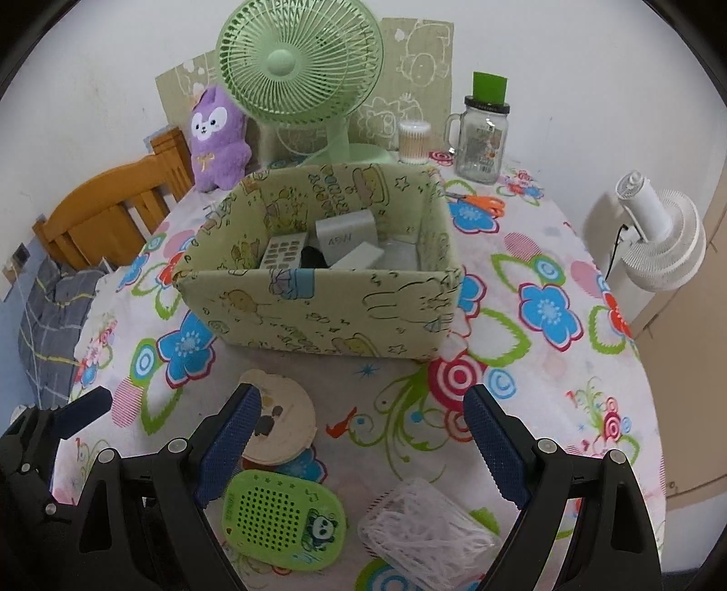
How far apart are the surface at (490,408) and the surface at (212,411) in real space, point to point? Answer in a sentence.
The direct distance between the surface at (490,408) and the surface at (212,411) works out to 0.216 m.
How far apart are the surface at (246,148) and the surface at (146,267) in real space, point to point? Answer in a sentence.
The direct distance between the surface at (246,148) and the surface at (146,267) works out to 0.272 m.
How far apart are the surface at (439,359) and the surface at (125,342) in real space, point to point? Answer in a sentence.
The direct distance between the surface at (439,359) and the surface at (125,342) works out to 0.361 m.
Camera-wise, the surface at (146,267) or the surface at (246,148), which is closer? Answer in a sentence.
The surface at (146,267) and the surface at (246,148) differ in depth, and the closer of them is the surface at (146,267).
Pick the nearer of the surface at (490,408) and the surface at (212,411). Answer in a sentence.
Depth-wise, of the surface at (490,408) and the surface at (212,411), the nearer is the surface at (490,408).
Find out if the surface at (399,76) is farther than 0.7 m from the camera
no
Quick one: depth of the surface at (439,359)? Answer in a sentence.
The surface at (439,359) has a depth from the camera of 0.222 m.
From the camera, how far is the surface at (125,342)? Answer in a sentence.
The distance from the camera to the surface at (125,342) is 0.255 m.
